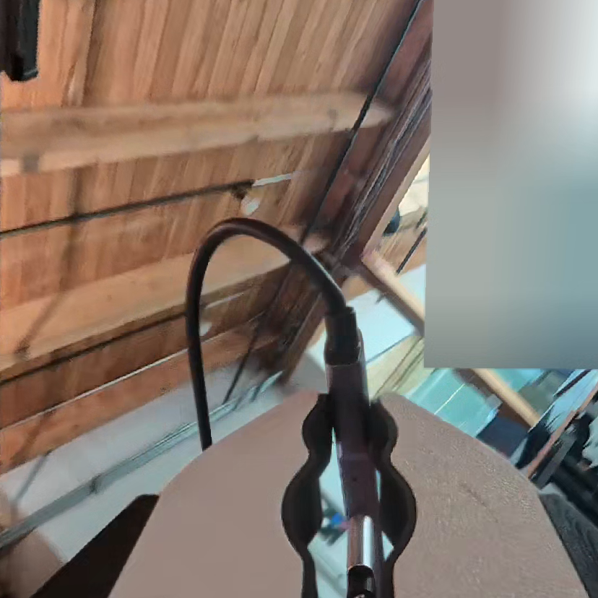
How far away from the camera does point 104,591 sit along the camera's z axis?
0.240 ft

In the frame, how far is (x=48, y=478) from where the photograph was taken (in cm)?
484.9

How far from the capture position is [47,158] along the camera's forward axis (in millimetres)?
2847

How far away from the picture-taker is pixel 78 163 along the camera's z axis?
9.756 feet

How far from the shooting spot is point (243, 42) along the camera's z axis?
145.86 inches
